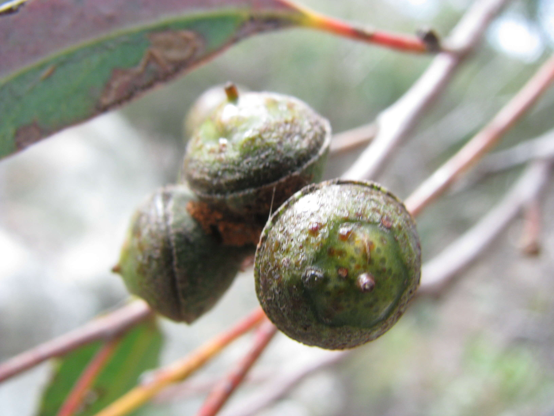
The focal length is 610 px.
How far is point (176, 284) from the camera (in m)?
0.06
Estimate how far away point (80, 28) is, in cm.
6.1
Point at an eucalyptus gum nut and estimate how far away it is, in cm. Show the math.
Pixel: (337, 264)
Edges: (282, 331), (394, 196)
Apparent span = sqrt((394 - 282)^2 + (331 - 196)^2) = 175 px
Actual span: about 1.3 cm
Depth = focal length * actual span / apparent span = 610 * 1.3 / 175 = 4.5 cm
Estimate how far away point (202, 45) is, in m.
0.07
